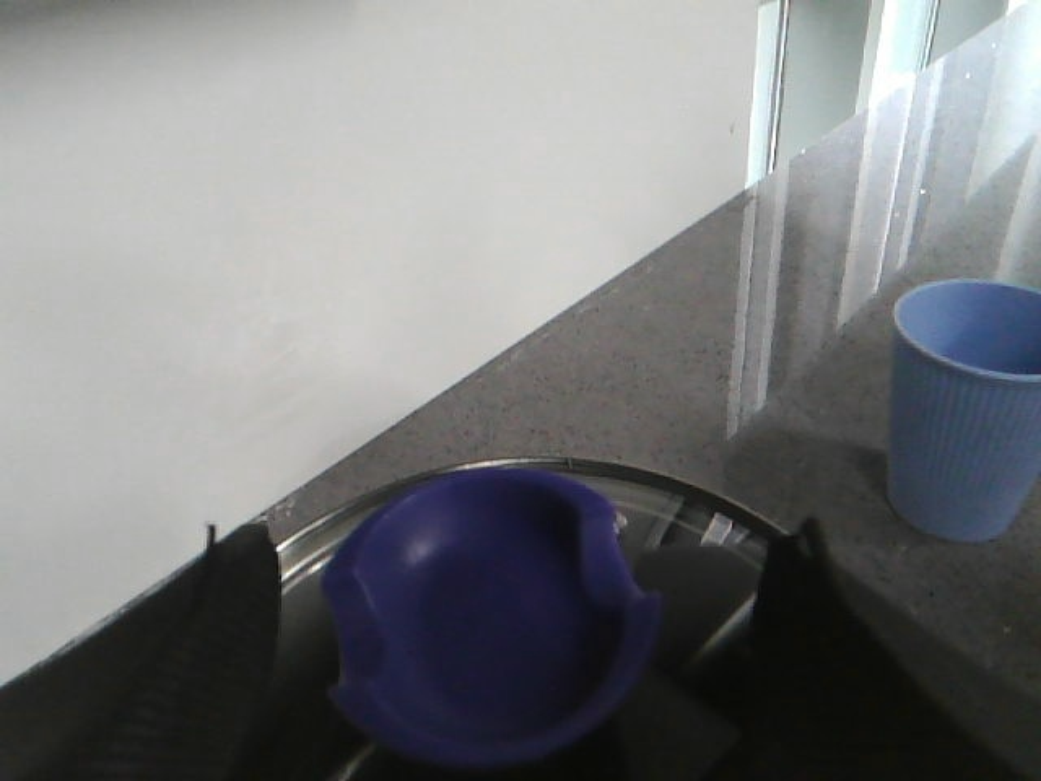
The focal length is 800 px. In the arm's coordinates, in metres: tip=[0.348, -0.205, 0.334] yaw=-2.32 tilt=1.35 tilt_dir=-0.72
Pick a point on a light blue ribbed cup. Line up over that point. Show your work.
Light blue ribbed cup: at (966, 342)
Where the gripper would land: (534, 707)
Error right in the picture ≈ 0.200 m
Error up in the picture ≈ 0.241 m
Picture right, in the arm's axes = (cos(yaw), sin(yaw)) = (cos(-2.32), sin(-2.32)) = (-0.681, -0.732)
Picture up, in the arm's axes = (-sin(yaw), cos(yaw)) = (0.732, -0.681)
Move = error right × picture right + error up × picture up = 0.200 × (-0.681, -0.732) + 0.241 × (0.732, -0.681) = (0.040, -0.311) m
New position = tip + move = (0.348, -0.205) + (0.040, -0.311) = (0.388, -0.516) m
Distance to move = √(0.040² + (-0.311)²) = 0.314 m
Lined up to begin with (within 0.02 m)? 0.314 ≥ 0.02, so no
